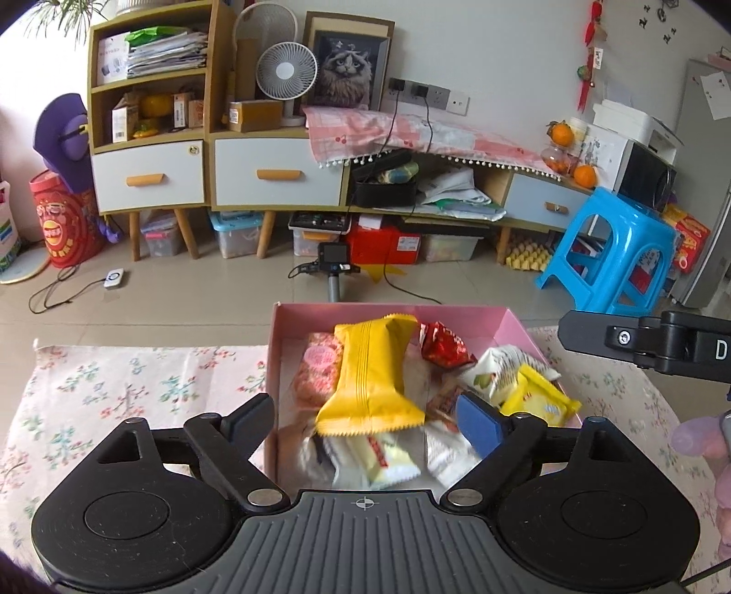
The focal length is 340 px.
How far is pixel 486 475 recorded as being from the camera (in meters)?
0.066

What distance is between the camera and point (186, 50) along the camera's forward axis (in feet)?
1.851

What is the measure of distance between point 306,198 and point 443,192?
42.4cm

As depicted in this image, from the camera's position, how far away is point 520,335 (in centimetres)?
33.1

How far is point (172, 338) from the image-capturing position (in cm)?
73.8

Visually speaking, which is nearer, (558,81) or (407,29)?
(407,29)

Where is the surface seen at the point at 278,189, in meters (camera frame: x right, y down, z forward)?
(-0.243, -0.349, 0.882)

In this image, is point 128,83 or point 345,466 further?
point 128,83

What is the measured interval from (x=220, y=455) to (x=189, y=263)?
3.459ft

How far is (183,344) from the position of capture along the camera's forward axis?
28.79 inches

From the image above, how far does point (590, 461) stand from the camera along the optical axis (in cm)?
6.2

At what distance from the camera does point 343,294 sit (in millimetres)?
956

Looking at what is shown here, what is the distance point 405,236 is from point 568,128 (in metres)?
0.853

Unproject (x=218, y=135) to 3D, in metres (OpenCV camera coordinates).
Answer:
(-0.385, -0.468, 0.740)

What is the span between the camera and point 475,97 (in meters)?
1.033

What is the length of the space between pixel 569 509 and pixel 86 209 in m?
1.328

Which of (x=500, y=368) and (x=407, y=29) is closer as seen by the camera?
(x=500, y=368)

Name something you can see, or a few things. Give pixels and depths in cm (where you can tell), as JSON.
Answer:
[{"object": "long yellow packet", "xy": [371, 375], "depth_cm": 22.5}, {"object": "handle", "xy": [334, 265], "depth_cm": 85.6}, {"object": "purple plush toy", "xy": [713, 439]}, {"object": "blue stool", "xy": [612, 256], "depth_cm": 83.0}, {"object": "red packet", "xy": [446, 346], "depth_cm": 30.9}, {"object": "flowered cloth", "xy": [137, 384], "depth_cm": 25.8}]
